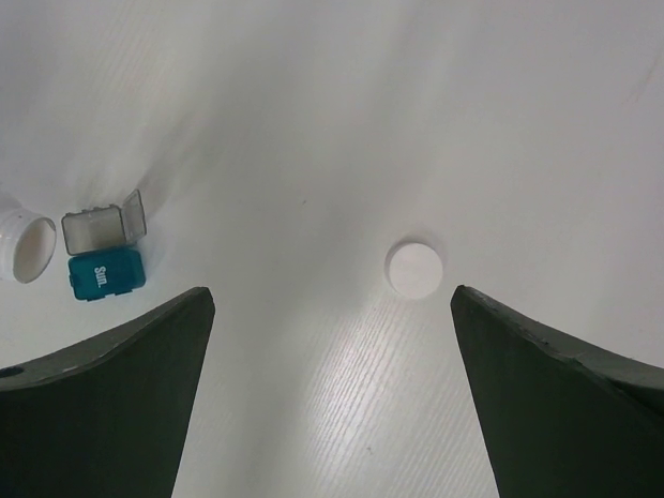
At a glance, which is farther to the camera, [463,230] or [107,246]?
[463,230]

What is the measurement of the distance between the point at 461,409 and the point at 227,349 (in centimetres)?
17.3

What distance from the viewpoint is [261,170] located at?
29.7 cm

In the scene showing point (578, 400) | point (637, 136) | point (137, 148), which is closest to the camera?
point (578, 400)

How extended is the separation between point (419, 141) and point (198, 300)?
0.724 ft

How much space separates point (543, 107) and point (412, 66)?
103 millimetres

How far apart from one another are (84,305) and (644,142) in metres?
0.43

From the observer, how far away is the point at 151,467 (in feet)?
0.33

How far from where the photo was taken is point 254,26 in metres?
0.30

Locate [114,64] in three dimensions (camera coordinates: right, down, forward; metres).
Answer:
(-0.154, -0.130, 0.293)

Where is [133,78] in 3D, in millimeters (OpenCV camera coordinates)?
(-140, -120, 294)

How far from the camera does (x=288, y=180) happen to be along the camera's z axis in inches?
11.73

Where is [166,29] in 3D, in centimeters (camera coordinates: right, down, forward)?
(-11.8, -15.6, 29.6)

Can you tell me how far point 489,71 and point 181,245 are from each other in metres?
0.26

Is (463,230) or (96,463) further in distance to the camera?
(463,230)

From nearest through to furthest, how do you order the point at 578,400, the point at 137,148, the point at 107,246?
the point at 578,400, the point at 107,246, the point at 137,148

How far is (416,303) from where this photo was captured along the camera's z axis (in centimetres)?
30.1

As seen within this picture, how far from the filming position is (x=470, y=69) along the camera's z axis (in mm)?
308

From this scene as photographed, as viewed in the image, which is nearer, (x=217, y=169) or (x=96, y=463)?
(x=96, y=463)

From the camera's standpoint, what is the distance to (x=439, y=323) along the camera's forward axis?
30.2 centimetres

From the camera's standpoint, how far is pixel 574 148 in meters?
0.31

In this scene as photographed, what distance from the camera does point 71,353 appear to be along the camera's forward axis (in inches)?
3.45

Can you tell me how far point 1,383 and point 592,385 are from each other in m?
0.10
